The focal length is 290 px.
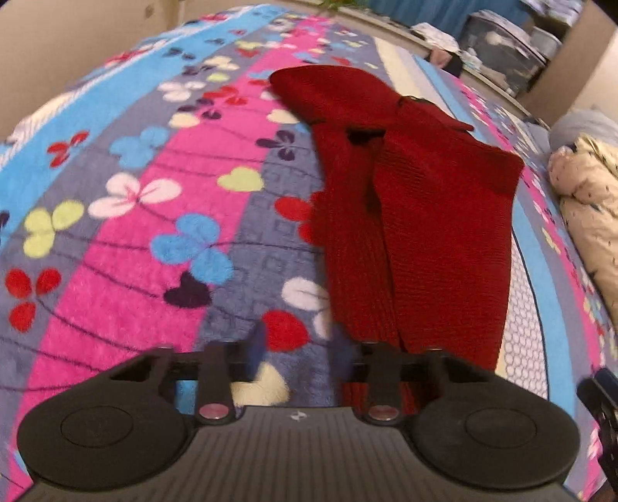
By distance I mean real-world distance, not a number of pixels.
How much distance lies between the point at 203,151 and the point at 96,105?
20.0 cm

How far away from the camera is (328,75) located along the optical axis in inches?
14.49

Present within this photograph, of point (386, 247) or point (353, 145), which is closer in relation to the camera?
point (386, 247)

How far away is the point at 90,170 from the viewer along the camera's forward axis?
224 mm

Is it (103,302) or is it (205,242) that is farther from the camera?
(205,242)

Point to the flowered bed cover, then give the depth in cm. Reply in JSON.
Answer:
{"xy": [128, 239], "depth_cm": 20.0}

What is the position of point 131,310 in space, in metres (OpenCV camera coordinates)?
(-0.117, 0.036, 0.174)

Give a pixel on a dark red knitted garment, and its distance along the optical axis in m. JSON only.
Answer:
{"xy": [417, 201], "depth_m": 0.285}

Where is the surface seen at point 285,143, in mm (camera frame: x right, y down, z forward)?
(-18, -138, 325)

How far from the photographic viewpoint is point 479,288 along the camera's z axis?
253 millimetres

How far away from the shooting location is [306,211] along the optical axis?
10.70 inches

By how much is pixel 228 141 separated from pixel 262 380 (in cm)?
25.2

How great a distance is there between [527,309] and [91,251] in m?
0.489

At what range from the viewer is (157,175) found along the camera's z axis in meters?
0.245

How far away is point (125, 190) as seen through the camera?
0.225 m

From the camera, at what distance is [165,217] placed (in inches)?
8.79

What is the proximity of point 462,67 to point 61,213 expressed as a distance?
2.147 metres

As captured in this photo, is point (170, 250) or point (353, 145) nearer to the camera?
point (170, 250)

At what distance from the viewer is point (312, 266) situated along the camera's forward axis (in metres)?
0.238
